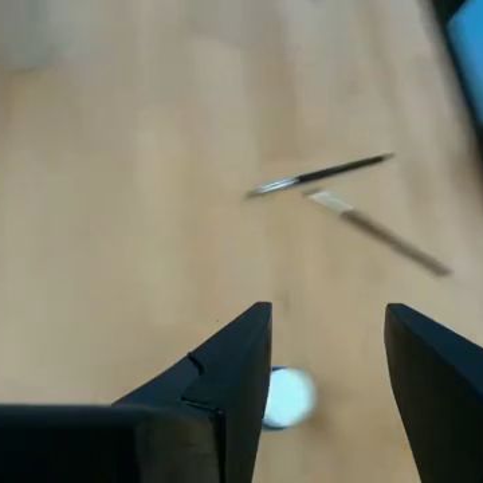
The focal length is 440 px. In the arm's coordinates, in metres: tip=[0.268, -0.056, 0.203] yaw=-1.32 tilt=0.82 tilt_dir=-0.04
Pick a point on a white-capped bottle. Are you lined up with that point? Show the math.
White-capped bottle: pixel (286, 397)
Spot straight below the gripper: (212, 397)
Offset right in the image ≈ 0.024 m
Offset up in the image ≈ -0.008 m
Image right, in the arm's axes = (cos(yaw), sin(yaw)) = (cos(-1.32), sin(-1.32)) = (0.248, -0.969)
Image up, in the arm's axes = (-sin(yaw), cos(yaw)) = (0.969, 0.248)
Move = offset right · image right + offset up · image up = 0.024 · (0.248, -0.969) + (-0.008) · (0.969, 0.248) = (-0.002, -0.025) m
New position = tip + move = (0.268, -0.056) + (-0.002, -0.025) = (0.266, -0.081) m
Distance to move = √((-0.002)² + (-0.025)²) = 0.025 m
Lined up (within 0.02 m)? 0.025 ≥ 0.02, so no
